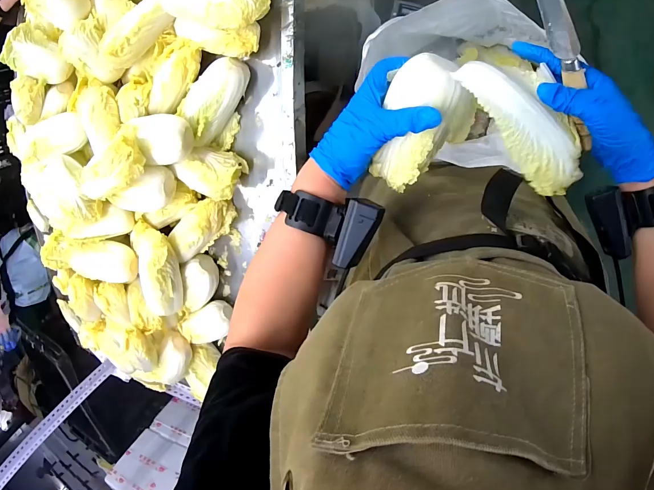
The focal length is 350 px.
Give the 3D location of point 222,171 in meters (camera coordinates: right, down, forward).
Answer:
(-0.157, -0.107, 0.499)

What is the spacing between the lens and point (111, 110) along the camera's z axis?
46.5 cm

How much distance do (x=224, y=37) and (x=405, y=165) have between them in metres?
0.328

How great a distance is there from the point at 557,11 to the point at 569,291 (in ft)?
0.761

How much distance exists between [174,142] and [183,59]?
131 mm

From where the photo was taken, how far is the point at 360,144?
12.12 inches

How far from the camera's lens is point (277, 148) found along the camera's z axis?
20.15 inches

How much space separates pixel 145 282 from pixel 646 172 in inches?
27.47

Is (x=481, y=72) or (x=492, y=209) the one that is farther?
(x=492, y=209)

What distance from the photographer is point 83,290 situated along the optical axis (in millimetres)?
568

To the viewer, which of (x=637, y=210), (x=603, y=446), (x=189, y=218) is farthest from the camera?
(x=189, y=218)

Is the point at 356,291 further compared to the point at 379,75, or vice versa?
the point at 379,75

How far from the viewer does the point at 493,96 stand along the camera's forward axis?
247 millimetres

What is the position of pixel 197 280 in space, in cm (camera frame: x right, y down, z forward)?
(-23.7, 6.4, 61.0)

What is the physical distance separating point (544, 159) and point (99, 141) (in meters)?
0.604

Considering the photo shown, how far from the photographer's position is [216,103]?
1.530 ft

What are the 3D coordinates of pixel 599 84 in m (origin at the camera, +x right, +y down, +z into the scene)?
(0.240, -0.146, 0.219)

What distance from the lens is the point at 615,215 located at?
23.8 cm

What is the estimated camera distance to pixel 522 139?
246 millimetres

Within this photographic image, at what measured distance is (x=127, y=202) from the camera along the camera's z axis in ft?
1.707

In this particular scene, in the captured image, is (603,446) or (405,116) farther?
(405,116)

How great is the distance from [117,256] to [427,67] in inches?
22.45

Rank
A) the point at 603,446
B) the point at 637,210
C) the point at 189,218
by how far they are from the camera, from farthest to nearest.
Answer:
the point at 189,218 → the point at 637,210 → the point at 603,446
